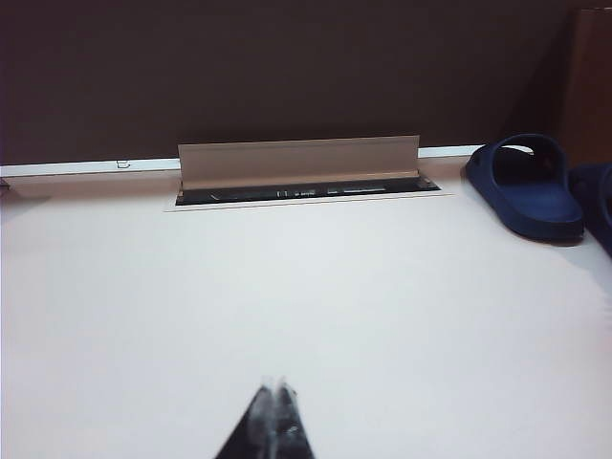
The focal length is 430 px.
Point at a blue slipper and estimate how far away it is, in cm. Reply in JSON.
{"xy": [523, 185], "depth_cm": 55.3}
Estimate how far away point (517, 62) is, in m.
0.659
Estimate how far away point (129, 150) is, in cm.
66.9
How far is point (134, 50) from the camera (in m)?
0.590
